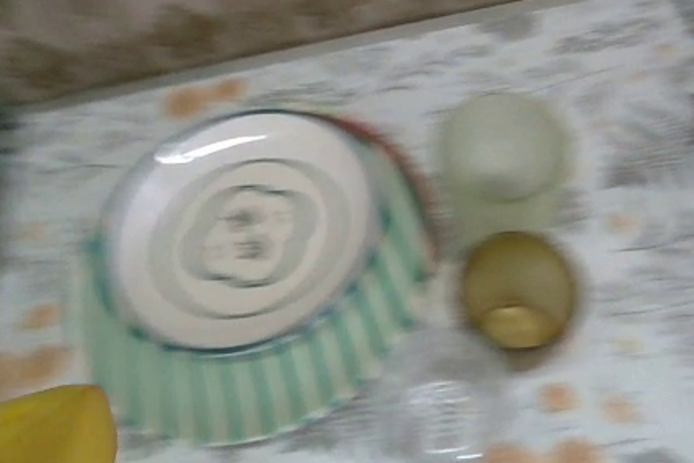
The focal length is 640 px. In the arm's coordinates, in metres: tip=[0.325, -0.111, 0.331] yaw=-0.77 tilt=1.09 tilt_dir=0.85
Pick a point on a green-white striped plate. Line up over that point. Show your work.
Green-white striped plate: at (362, 356)
Where the gripper would land: below the picture
Offset right in the picture: about -0.069 m
Offset up in the picture: about 0.118 m
Picture right, in the arm's axes = (cos(yaw), sin(yaw)) = (cos(-0.77), sin(-0.77)) = (0.718, -0.696)
Picture up, in the arm's axes = (-sin(yaw), cos(yaw)) = (0.696, 0.718)
Move = offset right * picture right + offset up * picture up = -0.069 * (0.718, -0.696) + 0.118 * (0.696, 0.718) = (0.033, 0.133) m
Goal = tip + move = (0.325, -0.111) + (0.033, 0.133) = (0.358, 0.022) m
Length of the move = sqrt(0.033^2 + 0.133^2) = 0.137 m
Lined up already (within 0.02 m)? 0.137 >= 0.02, so no
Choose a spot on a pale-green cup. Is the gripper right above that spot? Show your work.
Pale-green cup: at (502, 150)
Where the gripper would land: below the picture
Offset right in the picture: about 0.027 m
Offset up in the picture: about 0.203 m
Picture right, in the arm's axes = (cos(yaw), sin(yaw)) = (cos(-0.77), sin(-0.77)) = (0.718, -0.696)
Picture up, in the arm's axes = (-sin(yaw), cos(yaw)) = (0.696, 0.718)
Move = offset right * picture right + offset up * picture up = 0.027 * (0.718, -0.696) + 0.203 * (0.696, 0.718) = (0.161, 0.127) m
Goal = tip + move = (0.325, -0.111) + (0.161, 0.127) = (0.486, 0.016) m
Length of the move = sqrt(0.161^2 + 0.127^2) = 0.205 m
Lined up (within 0.02 m)? 0.205 >= 0.02, so no
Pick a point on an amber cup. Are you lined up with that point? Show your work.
Amber cup: at (520, 292)
Where the gripper would land: below the picture
Offset right in the picture: about 0.031 m
Offset up in the picture: about 0.129 m
Picture right, in the arm's axes = (cos(yaw), sin(yaw)) = (cos(-0.77), sin(-0.77)) = (0.718, -0.696)
Picture up, in the arm's axes = (-sin(yaw), cos(yaw)) = (0.696, 0.718)
Move = offset right * picture right + offset up * picture up = 0.031 * (0.718, -0.696) + 0.129 * (0.696, 0.718) = (0.112, 0.071) m
Goal = tip + move = (0.325, -0.111) + (0.112, 0.071) = (0.437, -0.040) m
Length of the move = sqrt(0.112^2 + 0.071^2) = 0.133 m
Lined up (within 0.02 m)? 0.133 >= 0.02, so no
